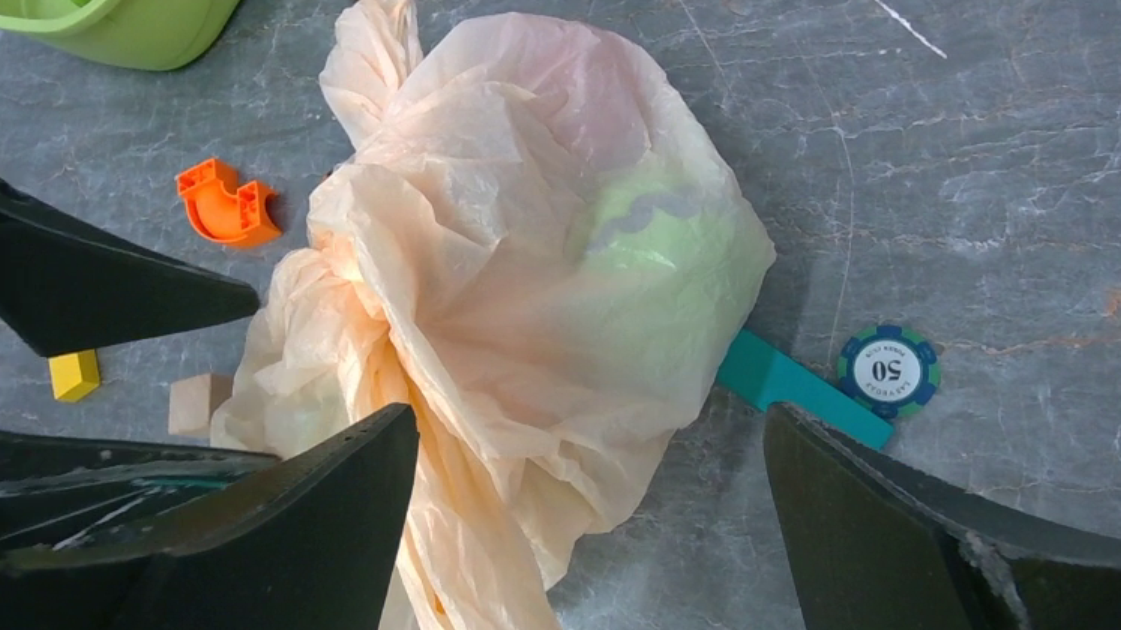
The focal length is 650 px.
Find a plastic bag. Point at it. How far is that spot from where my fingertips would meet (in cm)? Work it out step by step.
Where the fingertips would meet: pixel (590, 416), depth ~ 14.9 cm
Plastic bag: pixel (516, 293), depth ~ 21.5 cm
Ahead = object depth - fingertip depth = 21.5 - 14.9 = 6.6 cm
Right of the fingertips ~ -2.5 cm
Down from the fingertips ~ -3.3 cm
Distance = sqrt(ahead**2 + right**2 + down**2) = sqrt(6.6**2 + (-2.5)**2 + (-3.3)**2) = 7.8 cm
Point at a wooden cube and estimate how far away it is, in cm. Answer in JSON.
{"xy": [198, 392], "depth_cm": 35.6}
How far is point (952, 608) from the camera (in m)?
0.072
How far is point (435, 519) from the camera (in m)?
0.180
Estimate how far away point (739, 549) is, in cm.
27.7
